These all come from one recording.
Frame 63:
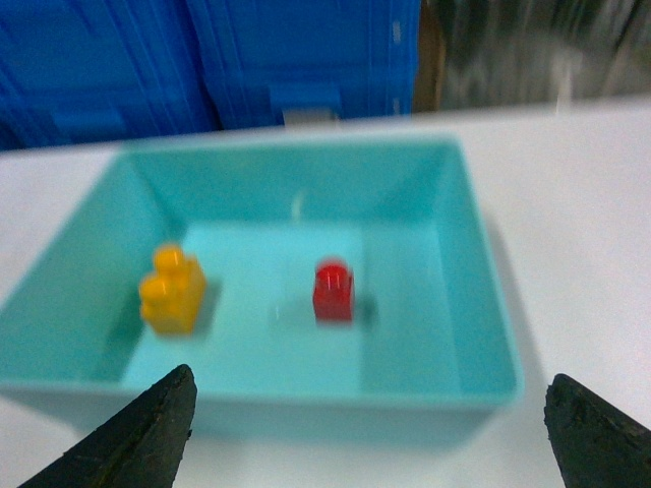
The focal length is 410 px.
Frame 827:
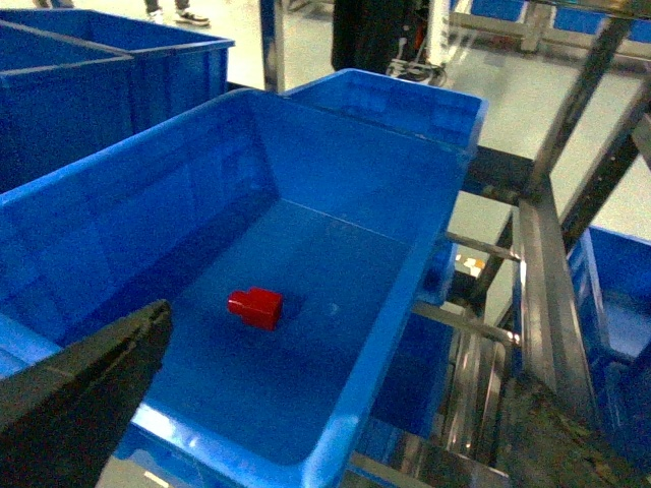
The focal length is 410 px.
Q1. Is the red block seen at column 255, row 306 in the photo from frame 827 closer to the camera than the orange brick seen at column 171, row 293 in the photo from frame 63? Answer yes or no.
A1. no

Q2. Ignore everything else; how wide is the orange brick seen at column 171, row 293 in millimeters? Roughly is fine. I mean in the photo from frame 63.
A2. 52

